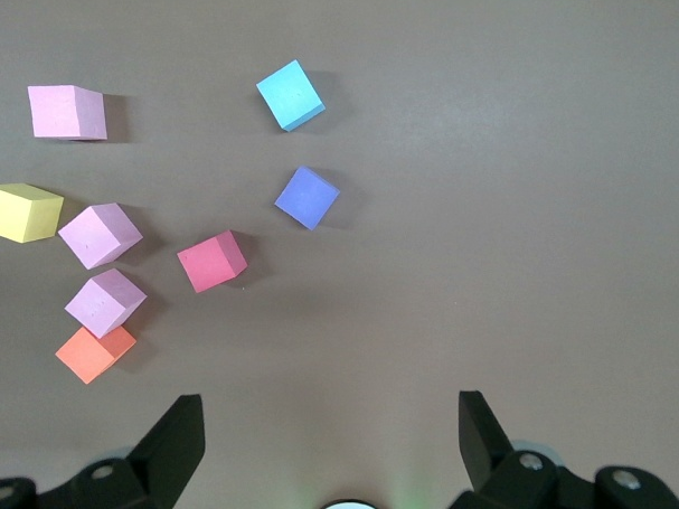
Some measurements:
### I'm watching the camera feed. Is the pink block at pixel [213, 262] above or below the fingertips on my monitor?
Above

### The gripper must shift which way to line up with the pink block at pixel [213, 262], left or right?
left

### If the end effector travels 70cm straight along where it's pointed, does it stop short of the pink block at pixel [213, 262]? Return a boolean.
False

